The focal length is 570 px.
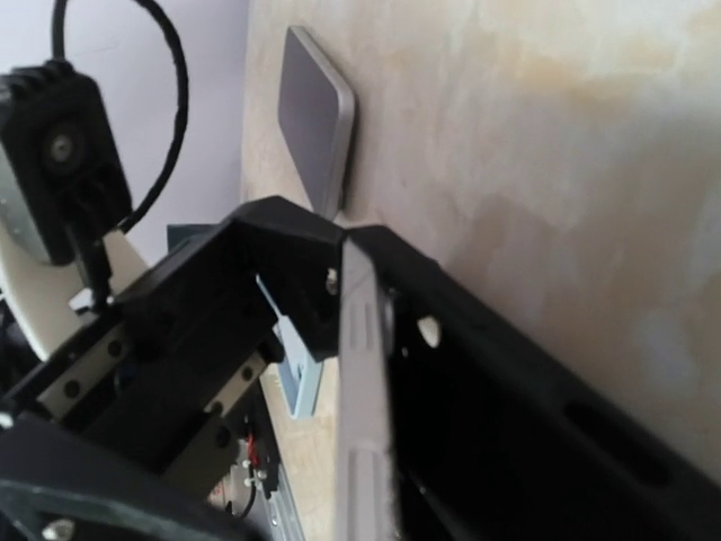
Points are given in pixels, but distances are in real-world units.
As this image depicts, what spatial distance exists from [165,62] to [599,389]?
588mm

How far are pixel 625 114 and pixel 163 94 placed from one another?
1.918 feet

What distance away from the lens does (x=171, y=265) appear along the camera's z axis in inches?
7.45

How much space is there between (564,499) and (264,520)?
612 mm

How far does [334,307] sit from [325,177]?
8.8cm

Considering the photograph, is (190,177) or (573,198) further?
(190,177)

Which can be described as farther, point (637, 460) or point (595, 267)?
point (595, 267)

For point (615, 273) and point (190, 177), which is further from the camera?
point (190, 177)

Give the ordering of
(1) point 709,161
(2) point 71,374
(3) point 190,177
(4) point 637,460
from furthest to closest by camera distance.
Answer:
(3) point 190,177, (2) point 71,374, (1) point 709,161, (4) point 637,460

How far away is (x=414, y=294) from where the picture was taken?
0.373 feet

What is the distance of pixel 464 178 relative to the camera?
0.174 m

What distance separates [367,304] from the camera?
0.360 feet

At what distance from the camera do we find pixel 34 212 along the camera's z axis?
0.462 feet

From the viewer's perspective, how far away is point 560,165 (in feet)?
0.429

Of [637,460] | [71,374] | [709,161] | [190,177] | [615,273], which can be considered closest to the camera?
[637,460]

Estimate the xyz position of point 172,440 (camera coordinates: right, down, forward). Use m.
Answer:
(-0.062, 0.057, 0.185)

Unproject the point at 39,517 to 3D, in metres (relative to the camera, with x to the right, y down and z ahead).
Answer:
(-0.078, 0.061, 0.125)

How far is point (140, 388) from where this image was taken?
18.0cm

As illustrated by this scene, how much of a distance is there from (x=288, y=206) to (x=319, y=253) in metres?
0.026

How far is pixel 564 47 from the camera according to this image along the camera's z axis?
125 millimetres

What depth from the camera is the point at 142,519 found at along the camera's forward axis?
0.363 feet

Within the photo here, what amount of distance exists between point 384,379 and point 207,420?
12.0cm

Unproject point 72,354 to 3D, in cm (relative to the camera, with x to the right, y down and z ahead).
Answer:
(-8.7, 2.6, 16.6)
